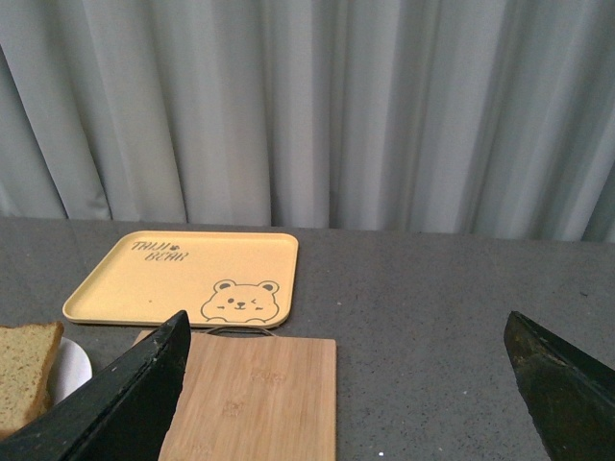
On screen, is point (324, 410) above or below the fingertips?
below
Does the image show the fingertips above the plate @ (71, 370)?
yes
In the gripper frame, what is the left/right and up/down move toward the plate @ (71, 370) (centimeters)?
left: 26.0 and down: 25.7
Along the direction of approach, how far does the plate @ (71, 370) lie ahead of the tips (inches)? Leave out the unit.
7.9
